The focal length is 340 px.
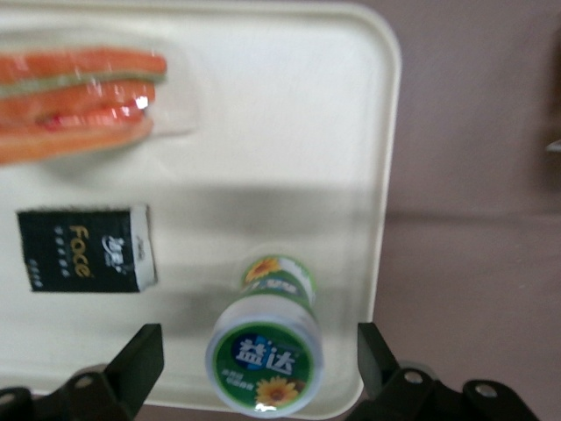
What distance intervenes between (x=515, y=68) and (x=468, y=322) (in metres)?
0.163

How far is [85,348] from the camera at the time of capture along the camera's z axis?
25.0cm

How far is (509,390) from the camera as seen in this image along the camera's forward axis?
9.1cm

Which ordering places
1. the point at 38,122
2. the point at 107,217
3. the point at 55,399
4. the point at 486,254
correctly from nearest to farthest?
the point at 55,399
the point at 38,122
the point at 107,217
the point at 486,254

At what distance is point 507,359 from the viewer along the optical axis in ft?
0.763

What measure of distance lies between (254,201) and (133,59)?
105mm

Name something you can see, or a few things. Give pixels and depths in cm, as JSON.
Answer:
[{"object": "green gum", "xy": [270, 345], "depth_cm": 14.8}]

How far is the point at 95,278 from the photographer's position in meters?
0.207

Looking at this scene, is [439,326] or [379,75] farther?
[439,326]

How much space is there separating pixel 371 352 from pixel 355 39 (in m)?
0.170

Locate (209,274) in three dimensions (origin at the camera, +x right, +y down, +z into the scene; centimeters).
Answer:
(-5.1, 4.3, 23.2)

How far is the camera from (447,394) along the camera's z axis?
0.097 metres

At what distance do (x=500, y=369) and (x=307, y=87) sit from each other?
0.233 m

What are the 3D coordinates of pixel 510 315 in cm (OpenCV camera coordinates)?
(15.3, 7.1, 22.6)

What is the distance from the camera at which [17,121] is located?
0.139 meters

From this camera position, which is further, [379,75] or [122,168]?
[122,168]

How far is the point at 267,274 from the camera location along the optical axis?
0.649ft

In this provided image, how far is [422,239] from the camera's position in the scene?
0.220 m
